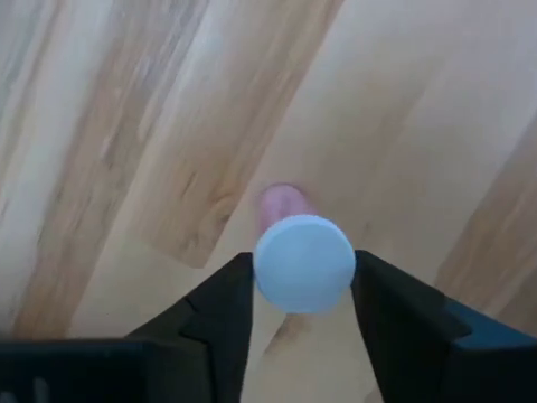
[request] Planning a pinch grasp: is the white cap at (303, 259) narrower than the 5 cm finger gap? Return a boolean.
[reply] true
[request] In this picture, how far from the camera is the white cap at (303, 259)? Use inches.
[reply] I'd say 3.7 in.
